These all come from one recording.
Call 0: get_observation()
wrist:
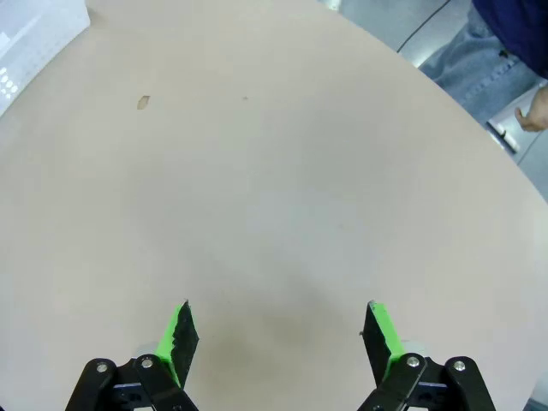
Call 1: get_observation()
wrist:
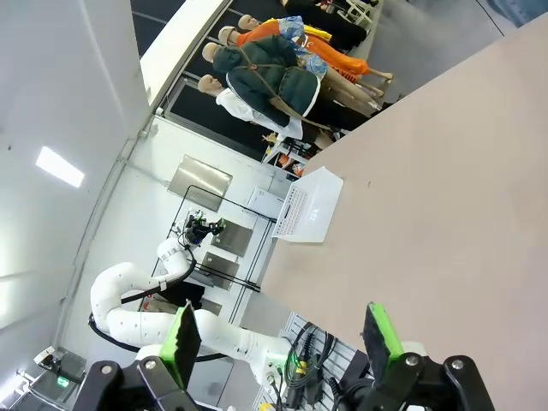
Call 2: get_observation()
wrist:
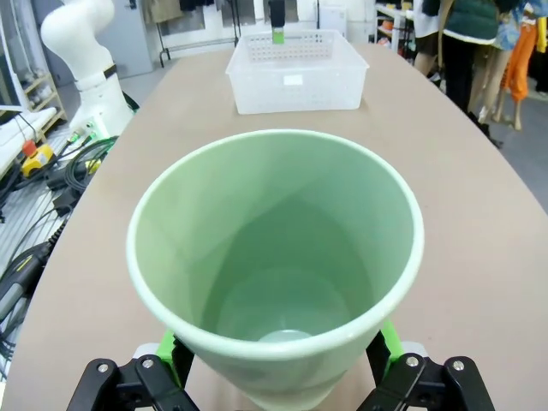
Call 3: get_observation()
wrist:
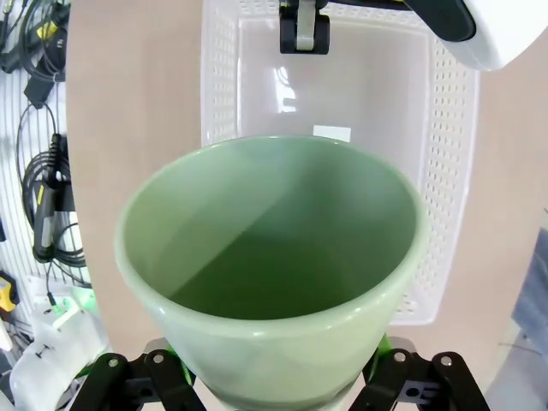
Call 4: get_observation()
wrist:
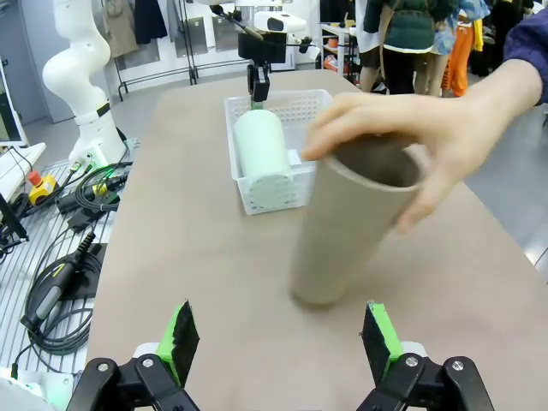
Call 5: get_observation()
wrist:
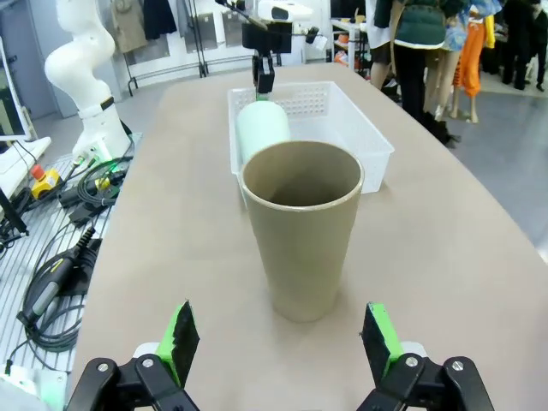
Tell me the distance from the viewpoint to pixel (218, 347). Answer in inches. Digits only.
11.0
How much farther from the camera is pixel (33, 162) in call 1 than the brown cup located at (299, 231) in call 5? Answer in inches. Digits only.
59.8
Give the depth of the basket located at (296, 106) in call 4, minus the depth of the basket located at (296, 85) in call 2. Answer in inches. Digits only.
7.0
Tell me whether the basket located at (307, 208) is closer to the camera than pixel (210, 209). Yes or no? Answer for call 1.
Yes.
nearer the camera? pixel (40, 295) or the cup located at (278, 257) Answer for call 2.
cup located at (278, 257)
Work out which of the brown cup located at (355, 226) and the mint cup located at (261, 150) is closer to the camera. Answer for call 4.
brown cup
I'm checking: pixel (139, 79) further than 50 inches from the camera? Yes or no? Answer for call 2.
Yes.
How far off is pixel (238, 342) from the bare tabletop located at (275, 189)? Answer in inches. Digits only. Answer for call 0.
5.2
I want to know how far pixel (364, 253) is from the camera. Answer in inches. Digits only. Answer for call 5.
13.9
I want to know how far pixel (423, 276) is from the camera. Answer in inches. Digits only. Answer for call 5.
12.6
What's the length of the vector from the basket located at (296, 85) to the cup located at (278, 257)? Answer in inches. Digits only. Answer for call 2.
13.6
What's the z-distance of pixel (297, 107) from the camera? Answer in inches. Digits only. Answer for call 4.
24.1
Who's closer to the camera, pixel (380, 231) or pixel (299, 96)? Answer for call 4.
pixel (380, 231)
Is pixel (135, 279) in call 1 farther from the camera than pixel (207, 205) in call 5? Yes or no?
Yes.
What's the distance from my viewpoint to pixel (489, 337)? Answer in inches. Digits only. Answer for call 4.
10.7
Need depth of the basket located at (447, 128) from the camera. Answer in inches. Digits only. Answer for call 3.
10.3
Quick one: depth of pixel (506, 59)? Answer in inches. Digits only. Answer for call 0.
17.1
